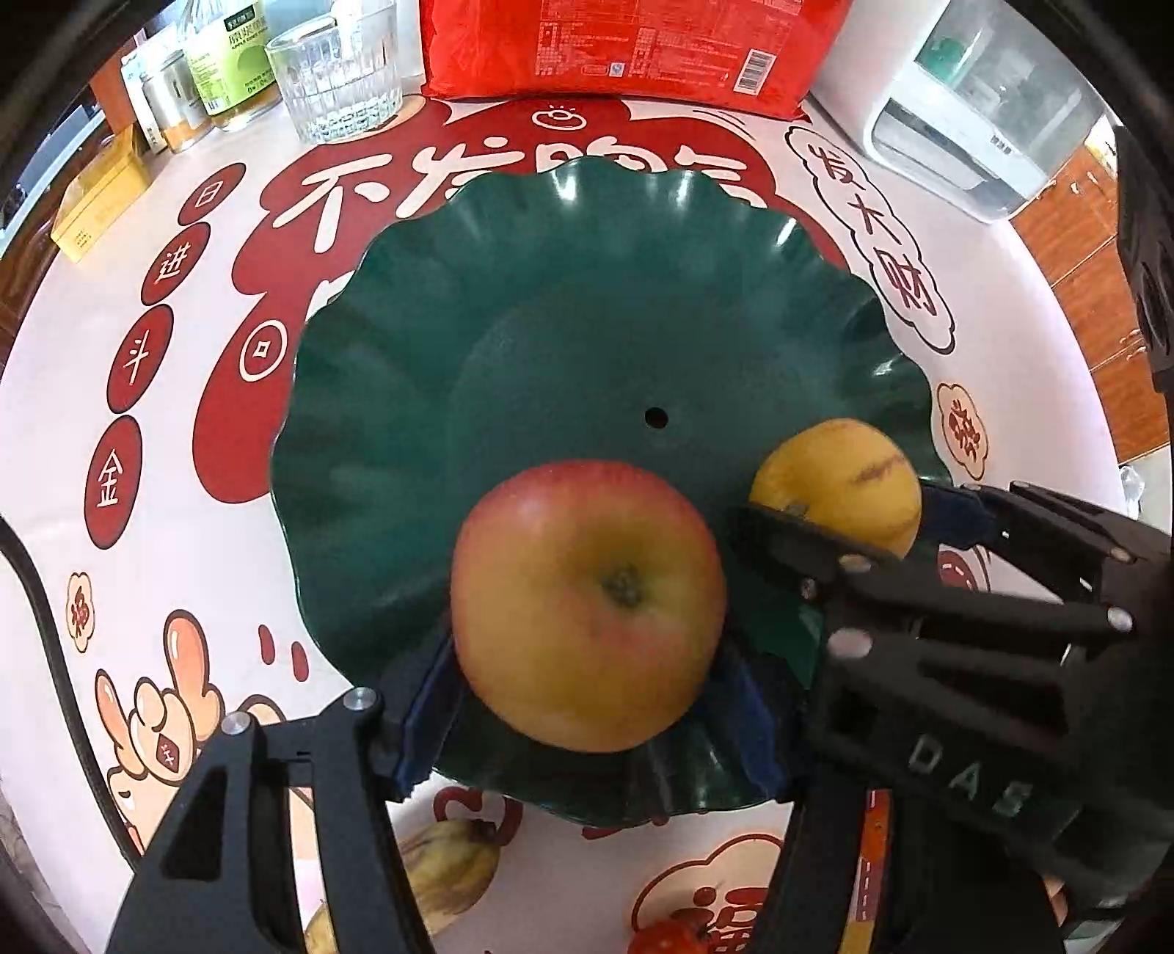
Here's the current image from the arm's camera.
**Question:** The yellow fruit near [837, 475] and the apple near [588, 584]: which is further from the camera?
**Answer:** yellow fruit

